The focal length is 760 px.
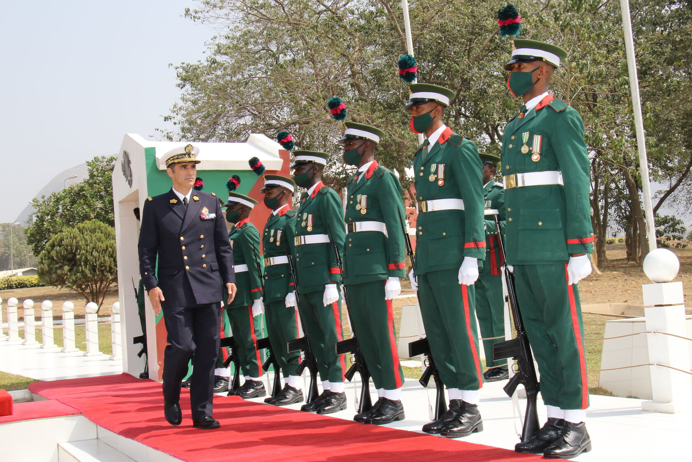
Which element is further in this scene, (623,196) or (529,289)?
(623,196)

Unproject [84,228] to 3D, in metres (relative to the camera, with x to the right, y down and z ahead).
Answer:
(-8.19, -0.08, 23.89)

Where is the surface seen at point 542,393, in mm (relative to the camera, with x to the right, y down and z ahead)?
(971, 800, 3710)

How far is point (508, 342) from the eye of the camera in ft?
12.5

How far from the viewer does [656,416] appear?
14.7ft

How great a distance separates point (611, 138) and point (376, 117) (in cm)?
641

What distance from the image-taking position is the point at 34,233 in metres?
29.6

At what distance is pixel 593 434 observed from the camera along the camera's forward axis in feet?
13.4

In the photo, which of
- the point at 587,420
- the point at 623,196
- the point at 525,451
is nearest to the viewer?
the point at 525,451

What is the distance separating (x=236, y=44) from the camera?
879 inches

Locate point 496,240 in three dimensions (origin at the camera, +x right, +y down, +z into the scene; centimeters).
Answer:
(131, 8, 653)

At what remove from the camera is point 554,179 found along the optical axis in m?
3.65

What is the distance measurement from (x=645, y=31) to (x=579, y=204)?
22.6 metres

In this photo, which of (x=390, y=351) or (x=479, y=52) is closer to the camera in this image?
(x=390, y=351)

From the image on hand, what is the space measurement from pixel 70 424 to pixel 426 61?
1838 cm

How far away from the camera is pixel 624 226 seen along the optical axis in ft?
111

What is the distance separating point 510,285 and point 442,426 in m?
0.89

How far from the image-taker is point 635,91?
944 cm

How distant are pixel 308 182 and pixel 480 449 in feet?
8.87

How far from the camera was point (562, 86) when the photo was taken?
19.0 metres

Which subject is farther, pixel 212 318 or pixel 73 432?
pixel 73 432

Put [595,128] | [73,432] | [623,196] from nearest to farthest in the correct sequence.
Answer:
[73,432] < [595,128] < [623,196]

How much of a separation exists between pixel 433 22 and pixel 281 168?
48.6ft
